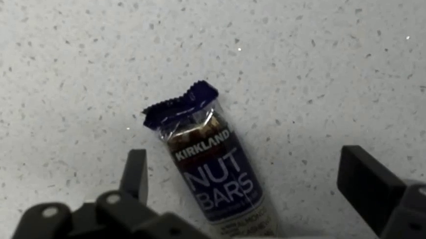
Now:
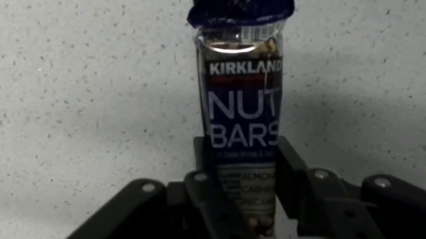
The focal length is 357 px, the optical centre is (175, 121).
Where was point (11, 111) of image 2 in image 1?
[84, 170]
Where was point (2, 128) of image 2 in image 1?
[68, 188]
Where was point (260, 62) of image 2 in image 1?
moved
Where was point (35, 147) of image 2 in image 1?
hidden
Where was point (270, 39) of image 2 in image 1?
moved
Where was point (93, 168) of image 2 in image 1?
out of view
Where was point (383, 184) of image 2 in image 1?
on the gripper
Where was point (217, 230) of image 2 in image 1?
on the gripper
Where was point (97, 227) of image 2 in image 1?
on the gripper
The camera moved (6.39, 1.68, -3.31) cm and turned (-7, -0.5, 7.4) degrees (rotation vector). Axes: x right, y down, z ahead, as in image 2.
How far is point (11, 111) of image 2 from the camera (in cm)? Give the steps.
Match in image 1: (84, 170)
Lens distortion: small
Without the rotation = (84, 170) rotated by (7, 0.5, -7.4) degrees = (92, 137)
Shift in x = 92 - 11 = 81 px
Pixels from centre = 92 - 175 = -83 px
Depth = (focal length * move right - pixels from centre * move ahead) / shift = (357 * 6.39 - (-83) * (-3.31)) / 81 = (2281.23 - 274.73) / 81 = 2006.5 / 81 = 24.8 cm
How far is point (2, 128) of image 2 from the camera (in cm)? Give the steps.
Match in image 1: (68, 188)
Lens distortion: small
Without the rotation = (68, 188) rotated by (7, 0.5, -7.4) degrees = (80, 156)
Shift in x = 80 - 2 = 78 px
Pixels from centre = 80 - 175 = -95 px
Depth = (focal length * move right - pixels from centre * move ahead) / shift = (357 * 6.39 - (-95) * (-3.31)) / 78 = (2281.23 - 314.45) / 78 = 1966.78 / 78 = 25.2 cm
